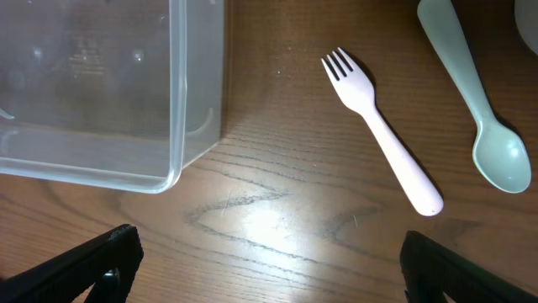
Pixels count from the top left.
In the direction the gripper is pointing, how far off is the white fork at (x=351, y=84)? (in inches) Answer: 5.7 in along the approach axis.
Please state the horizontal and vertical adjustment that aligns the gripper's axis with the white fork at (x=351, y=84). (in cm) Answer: The in-plane displacement from the gripper axis to the white fork at (x=351, y=84) amounts to 6.6 cm to the right and 2.9 cm up.
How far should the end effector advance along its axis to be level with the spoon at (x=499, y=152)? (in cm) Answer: About 11.3 cm along the axis.
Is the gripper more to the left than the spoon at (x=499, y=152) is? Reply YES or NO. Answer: YES
